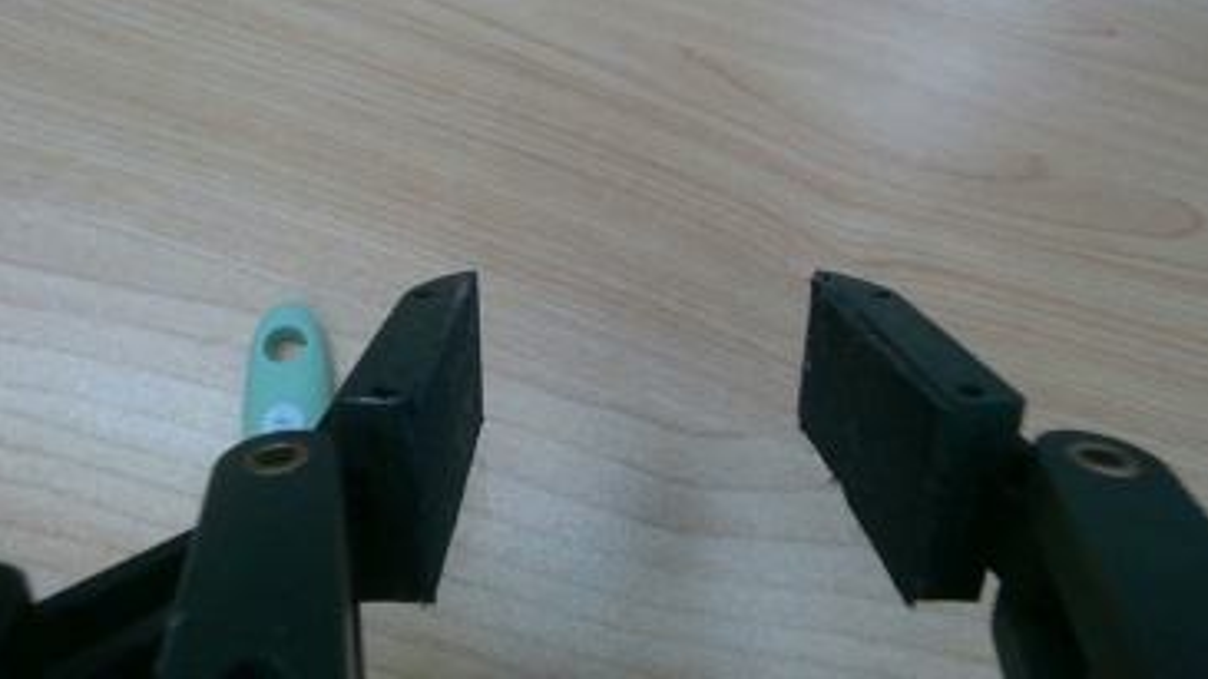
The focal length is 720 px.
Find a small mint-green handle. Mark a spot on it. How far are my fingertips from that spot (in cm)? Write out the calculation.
Where the fingertips would meet: pixel (641, 323), depth ≈ 11.2 cm
Small mint-green handle: pixel (289, 369), depth ≈ 13.2 cm
Ahead = object depth - fingertip depth = 13.2 - 11.2 = 2.0 cm
Right of the fingertips ≈ -6.3 cm
Down from the fingertips ≈ 1.0 cm
Distance = √(ahead² + right² + down²) = √(2.0² + (-6.3)² + 1.0²) = 6.7 cm
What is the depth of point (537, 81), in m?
0.177
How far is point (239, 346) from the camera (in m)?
0.138
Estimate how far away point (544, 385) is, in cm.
14.2
